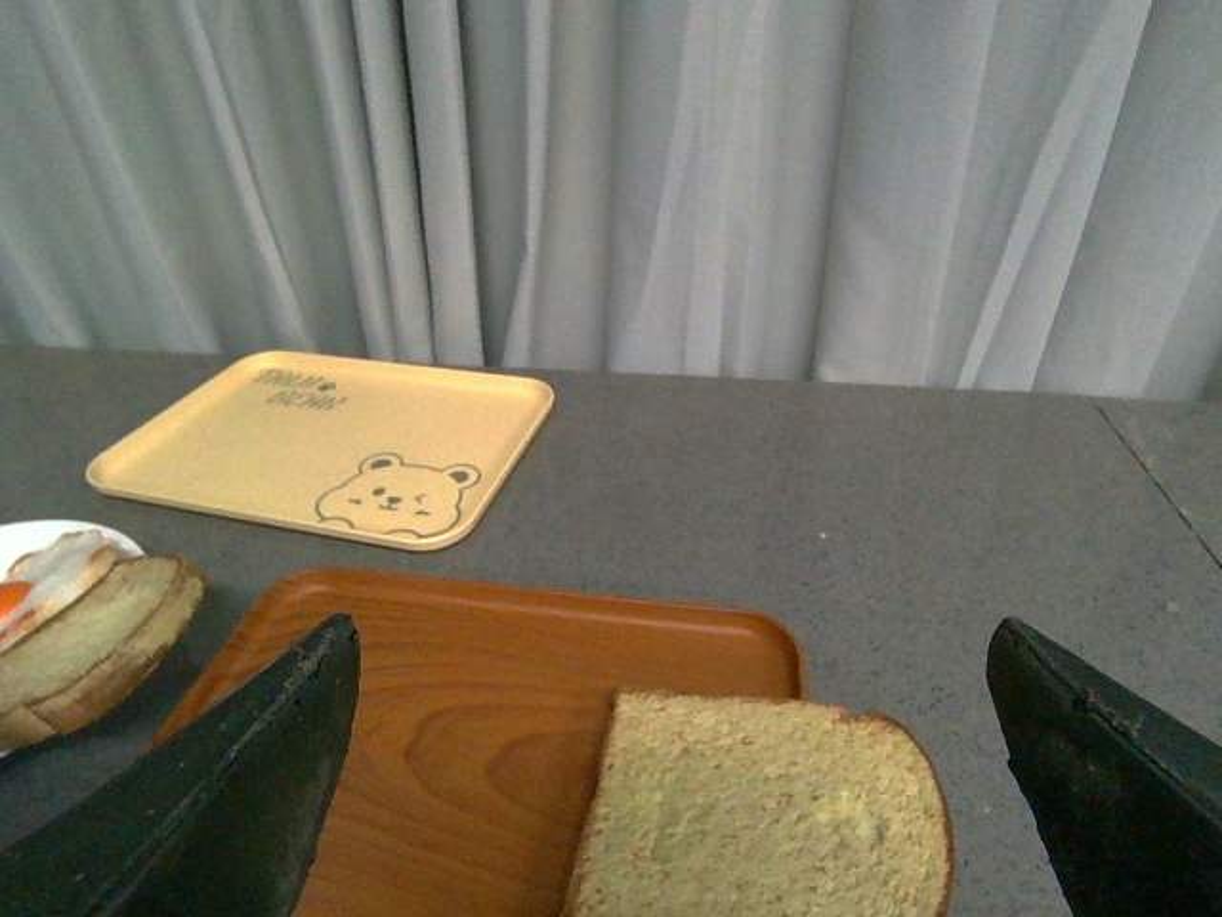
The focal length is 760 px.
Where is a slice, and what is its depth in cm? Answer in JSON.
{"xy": [764, 805], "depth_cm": 31.5}
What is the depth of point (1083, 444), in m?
0.592
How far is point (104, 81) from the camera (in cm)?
61.6
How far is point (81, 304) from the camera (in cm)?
77.0
